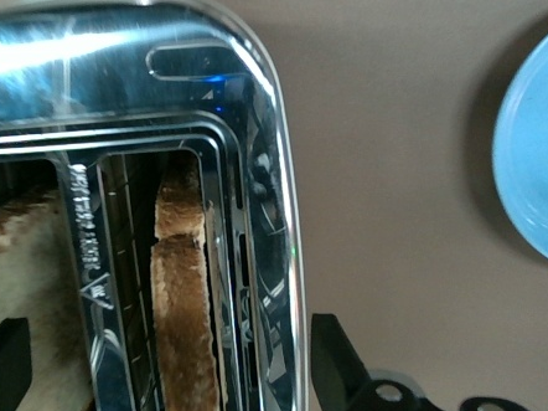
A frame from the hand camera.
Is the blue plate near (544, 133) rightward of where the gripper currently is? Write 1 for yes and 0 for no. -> 1
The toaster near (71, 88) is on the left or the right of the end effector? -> Left.
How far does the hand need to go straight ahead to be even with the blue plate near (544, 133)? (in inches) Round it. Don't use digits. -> Six inches.
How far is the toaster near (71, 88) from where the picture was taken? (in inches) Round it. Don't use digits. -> Seven inches.
